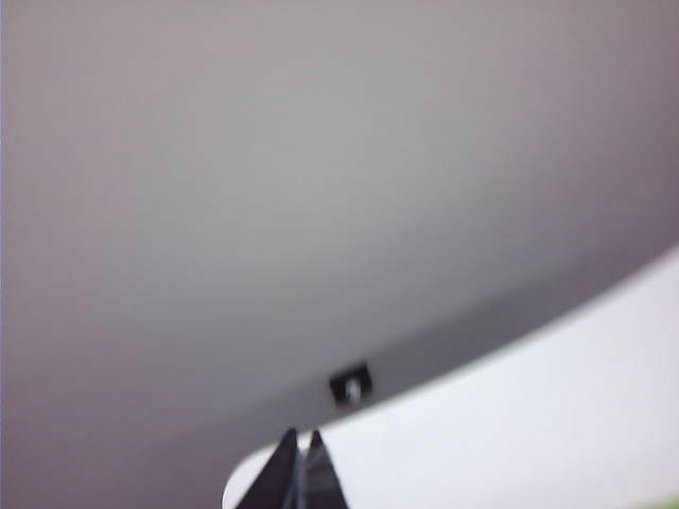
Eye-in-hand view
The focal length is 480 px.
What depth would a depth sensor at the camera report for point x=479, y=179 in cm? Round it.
about 87 centimetres

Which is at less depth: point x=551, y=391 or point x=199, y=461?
point x=551, y=391

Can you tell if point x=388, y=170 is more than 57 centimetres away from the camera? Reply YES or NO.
YES

